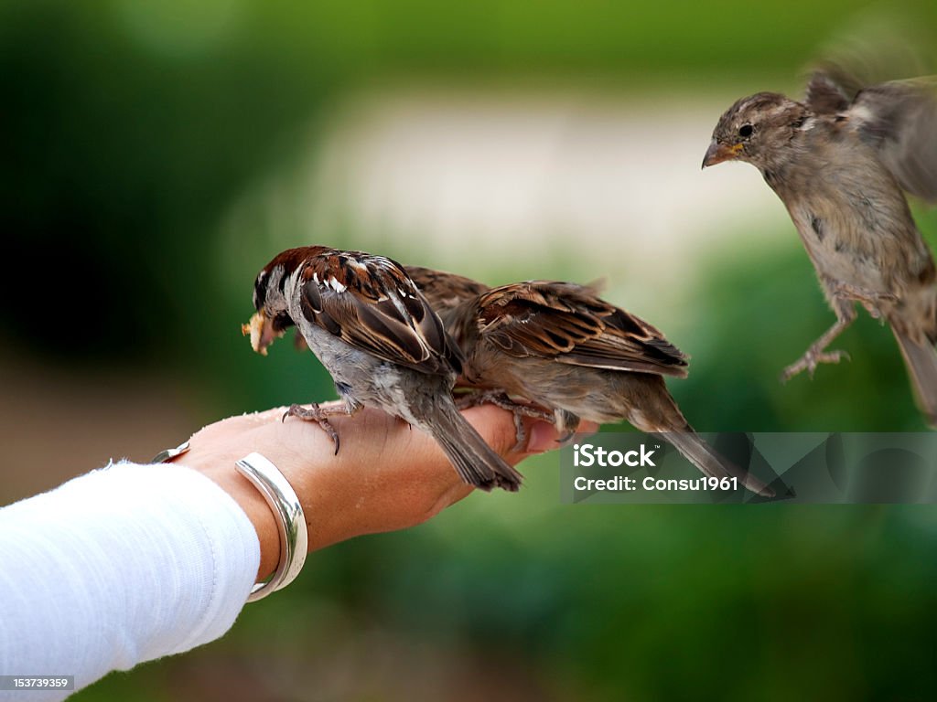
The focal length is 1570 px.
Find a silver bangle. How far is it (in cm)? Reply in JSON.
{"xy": [285, 522], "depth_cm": 56.7}
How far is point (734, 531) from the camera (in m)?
0.76
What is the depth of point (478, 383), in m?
0.69
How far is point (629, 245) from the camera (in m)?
0.82
